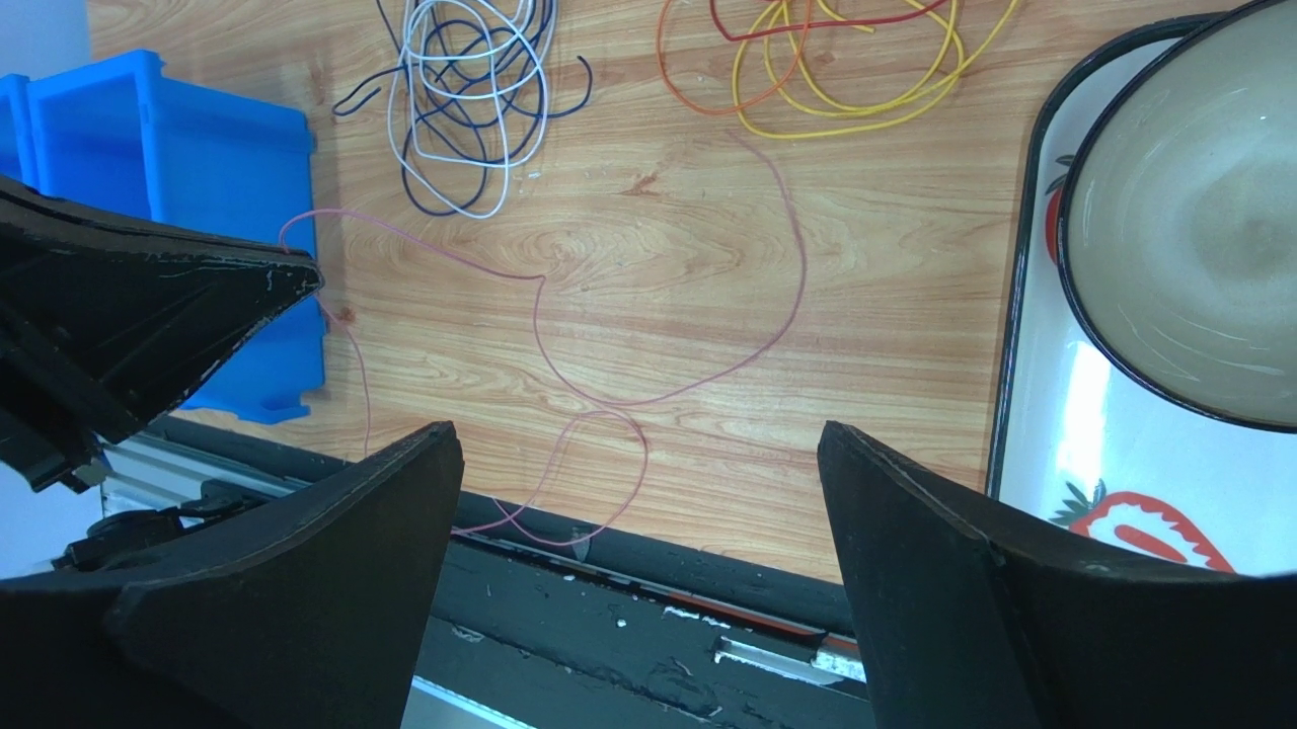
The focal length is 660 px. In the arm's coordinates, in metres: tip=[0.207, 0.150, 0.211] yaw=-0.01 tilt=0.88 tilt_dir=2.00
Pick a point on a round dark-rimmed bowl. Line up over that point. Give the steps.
Round dark-rimmed bowl: at (1177, 211)
Going straight down, the gripper lands at: (827, 357)
Offset right in the image ~ 0.131 m
Offset up in the image ~ 0.062 m
Image right, in the arm's axes = (cos(yaw), sin(yaw)) = (cos(-0.01), sin(-0.01)) = (1.000, -0.010)
Image up, in the arm's axes = (-sin(yaw), cos(yaw)) = (0.010, 1.000)
Move = offset right * image right + offset up * image up = 0.131 * (1.000, -0.010) + 0.062 * (0.010, 1.000) = (0.132, 0.061) m
New position = tip + move = (0.207, 0.150) + (0.132, 0.061) = (0.339, 0.211) m
Length of the move = sqrt(0.132**2 + 0.061**2) = 0.145 m
Lined up before moving (within 0.02 m)? 0.145 >= 0.02, so no
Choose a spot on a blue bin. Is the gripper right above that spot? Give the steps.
Blue bin: at (164, 150)
Going straight down, the gripper lands at: (827, 357)
Offset right in the image ~ -0.372 m
Offset up in the image ~ 0.122 m
Image right, in the arm's axes = (cos(yaw), sin(yaw)) = (cos(-0.01), sin(-0.01)) = (1.000, -0.010)
Image up, in the arm's axes = (-sin(yaw), cos(yaw)) = (0.010, 1.000)
Move = offset right * image right + offset up * image up = -0.372 * (1.000, -0.010) + 0.122 * (0.010, 1.000) = (-0.371, 0.126) m
New position = tip + move = (0.207, 0.150) + (-0.371, 0.126) = (-0.164, 0.276) m
Length of the move = sqrt((-0.371)**2 + 0.126**2) = 0.392 m
Lined up (within 0.02 m)? 0.392 >= 0.02, so no
